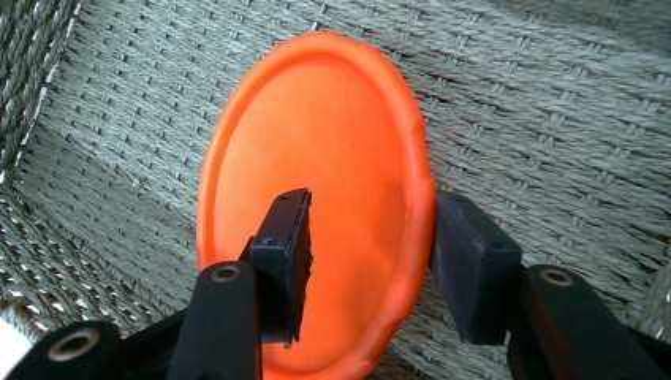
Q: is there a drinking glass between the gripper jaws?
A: No, there's no drinking glass there.
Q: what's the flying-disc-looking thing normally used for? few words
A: Throwing and catching
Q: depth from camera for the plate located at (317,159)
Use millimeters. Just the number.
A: 160
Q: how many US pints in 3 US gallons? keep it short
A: 24 pints
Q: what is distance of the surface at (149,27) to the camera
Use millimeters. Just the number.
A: 229
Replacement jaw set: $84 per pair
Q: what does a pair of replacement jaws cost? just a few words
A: $84 per pair
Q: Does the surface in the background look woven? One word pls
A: Yes
